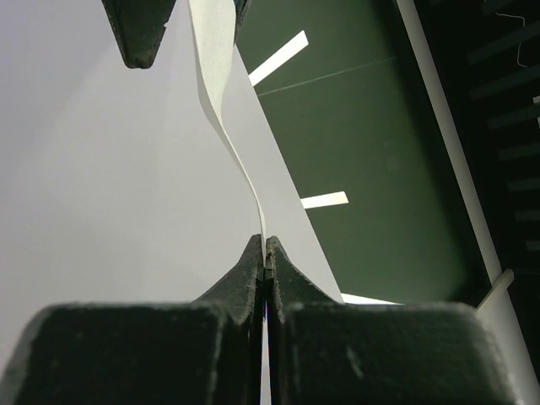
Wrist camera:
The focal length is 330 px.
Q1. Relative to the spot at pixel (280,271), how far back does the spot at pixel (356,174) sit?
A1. Something like 1134 millimetres.

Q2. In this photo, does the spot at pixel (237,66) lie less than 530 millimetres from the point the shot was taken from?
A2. No

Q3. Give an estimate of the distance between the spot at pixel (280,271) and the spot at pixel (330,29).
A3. Roughly 1340 millimetres.

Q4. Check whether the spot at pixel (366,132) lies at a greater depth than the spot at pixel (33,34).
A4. Yes

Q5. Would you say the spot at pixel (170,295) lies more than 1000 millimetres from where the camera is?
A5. No

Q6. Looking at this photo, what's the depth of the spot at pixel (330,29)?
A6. The camera is 1235 millimetres from the spot at pixel (330,29).

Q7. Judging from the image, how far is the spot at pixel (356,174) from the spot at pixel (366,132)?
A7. They're about 185 millimetres apart.

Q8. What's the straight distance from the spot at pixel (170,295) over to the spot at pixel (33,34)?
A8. Straight line: 575 millimetres.

